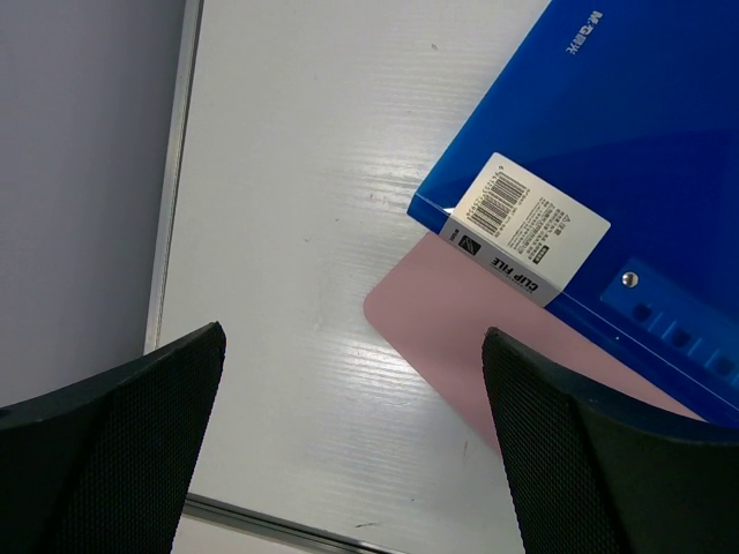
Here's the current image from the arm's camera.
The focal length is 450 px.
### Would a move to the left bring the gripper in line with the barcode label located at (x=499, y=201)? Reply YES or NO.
NO

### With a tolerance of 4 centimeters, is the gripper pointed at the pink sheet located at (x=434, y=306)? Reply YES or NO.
NO

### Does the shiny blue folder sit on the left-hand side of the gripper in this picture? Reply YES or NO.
NO

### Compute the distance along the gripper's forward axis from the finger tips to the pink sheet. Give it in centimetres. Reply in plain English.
7.4 centimeters forward.

